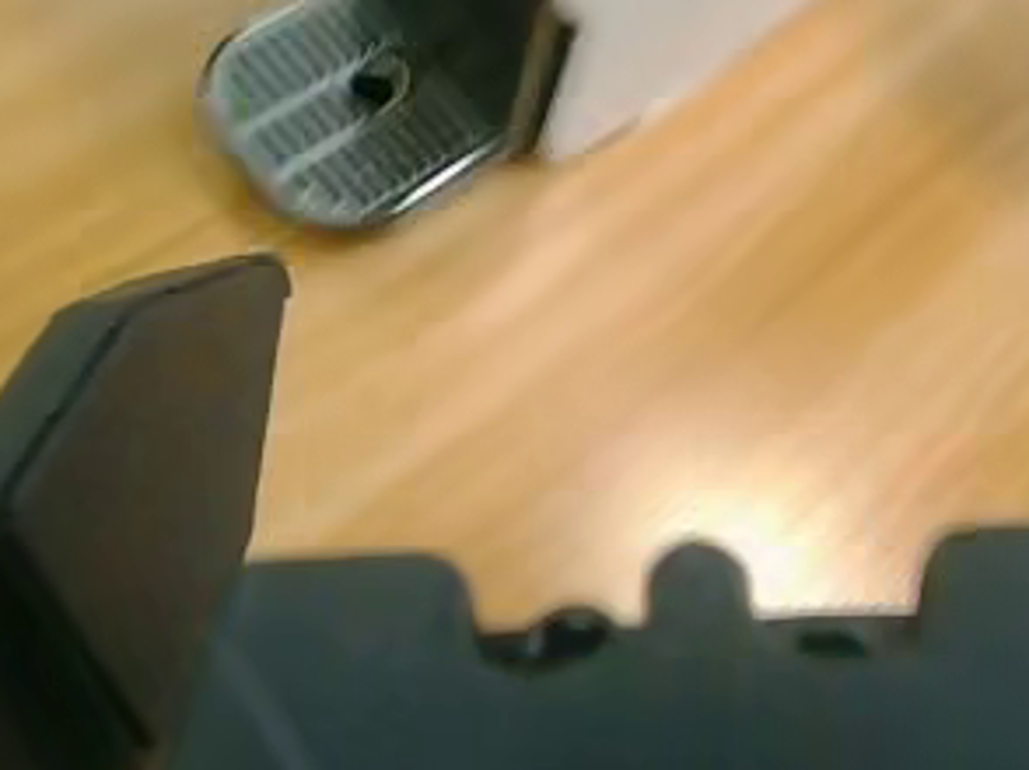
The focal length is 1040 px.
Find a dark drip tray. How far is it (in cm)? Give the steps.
Location: (341, 124)
Edges: (245, 24), (423, 202)
Apparent span = sqrt((423 - 245)^2 + (202 - 24)^2) = 252 px
Actual span ≈ 8.7 cm
Depth = focal length * actual span / apparent span = 1040 * 8.7 / 252 = 35.9 cm
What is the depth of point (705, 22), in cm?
38.5
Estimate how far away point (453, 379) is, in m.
0.37
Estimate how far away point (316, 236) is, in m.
0.37
